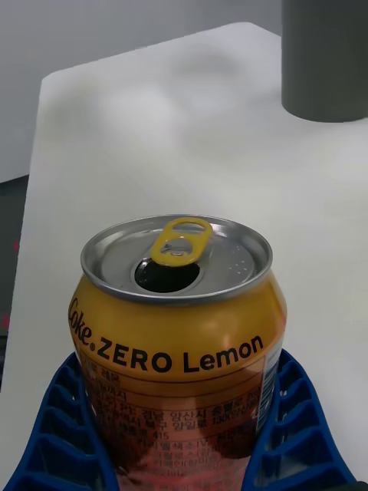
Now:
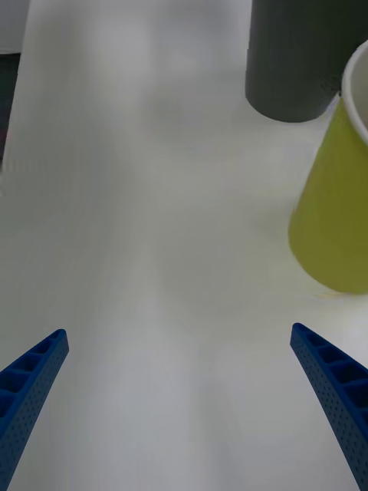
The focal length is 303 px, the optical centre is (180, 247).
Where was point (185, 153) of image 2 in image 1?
[247, 173]
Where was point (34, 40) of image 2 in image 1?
[48, 121]
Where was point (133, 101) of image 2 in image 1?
[165, 142]
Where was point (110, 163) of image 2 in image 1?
[160, 203]
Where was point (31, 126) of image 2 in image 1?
[55, 190]
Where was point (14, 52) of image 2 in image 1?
[23, 175]
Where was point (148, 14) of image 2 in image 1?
[156, 79]
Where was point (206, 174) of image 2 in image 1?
[283, 187]
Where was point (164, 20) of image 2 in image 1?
[173, 79]
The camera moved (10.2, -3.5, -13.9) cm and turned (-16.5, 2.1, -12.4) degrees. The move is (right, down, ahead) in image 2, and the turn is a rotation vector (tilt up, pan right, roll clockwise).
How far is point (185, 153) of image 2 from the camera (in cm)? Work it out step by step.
In image 1: (247, 173)
Lens distortion: small
With the camera's turn undone = (247, 173) rotated by (16.5, -2.1, 12.4) degrees = (268, 90)
Disparity in x = 268 - 185 = 83 px
Pixels from centre = 268 - 180 = 88 px
Depth = (focal length * move right - pixels from centre * move ahead) / disparity = (303 * 10.2 - 88 * (-13.9)) / 83 = (3090.6 - (-1223.2)) / 83 = 4313.8 / 83 = 52.0 cm
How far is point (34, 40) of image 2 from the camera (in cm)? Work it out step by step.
In image 1: (48, 121)
Lens distortion: too large to triangulate
Depth by eye ≈ 66.2 cm
